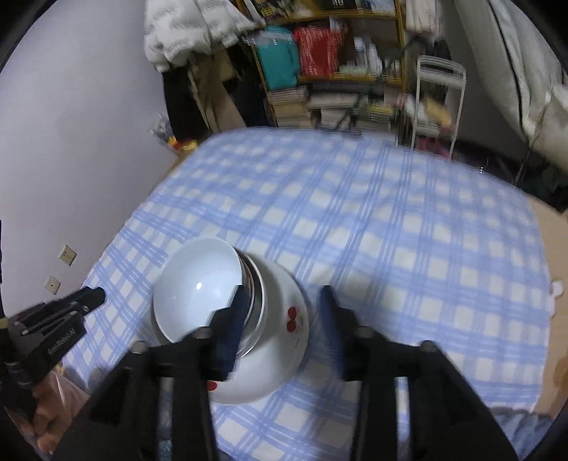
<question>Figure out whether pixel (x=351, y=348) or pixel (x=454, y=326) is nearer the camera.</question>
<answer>Pixel (x=351, y=348).</answer>
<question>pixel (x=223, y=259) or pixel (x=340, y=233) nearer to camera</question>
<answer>Pixel (x=223, y=259).</answer>
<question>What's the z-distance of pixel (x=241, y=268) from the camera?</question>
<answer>0.188 metres.</answer>
